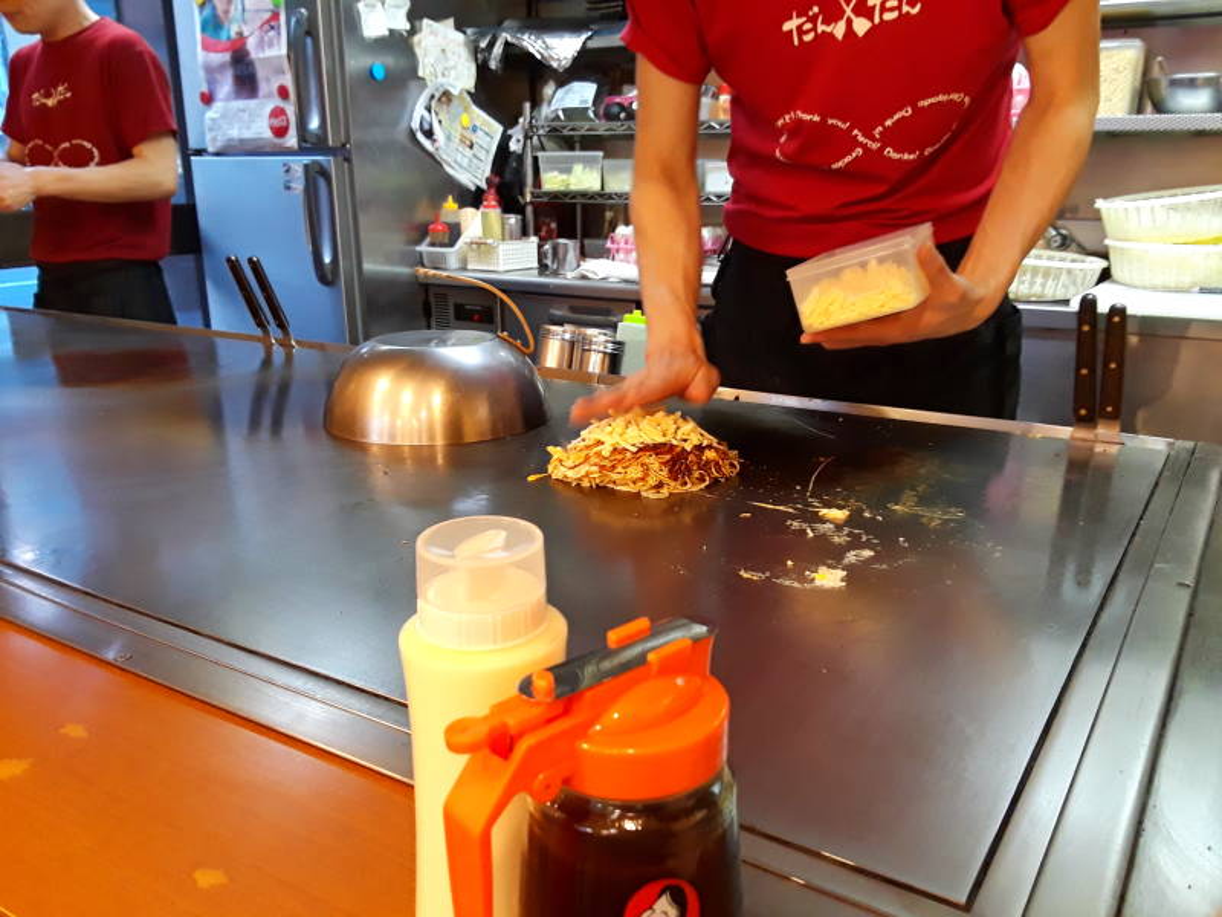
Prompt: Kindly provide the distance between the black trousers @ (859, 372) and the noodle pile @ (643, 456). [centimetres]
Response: 39.3 centimetres.

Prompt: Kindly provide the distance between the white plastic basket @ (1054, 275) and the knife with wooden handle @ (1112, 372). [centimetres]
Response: 112.1 centimetres.

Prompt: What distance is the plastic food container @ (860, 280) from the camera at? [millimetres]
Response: 1222 millimetres.

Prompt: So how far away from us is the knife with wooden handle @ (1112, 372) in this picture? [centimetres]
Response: 134.1 centimetres.

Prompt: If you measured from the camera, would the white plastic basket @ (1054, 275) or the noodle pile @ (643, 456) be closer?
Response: The noodle pile.

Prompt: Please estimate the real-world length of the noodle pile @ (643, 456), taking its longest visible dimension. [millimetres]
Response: 169 millimetres.

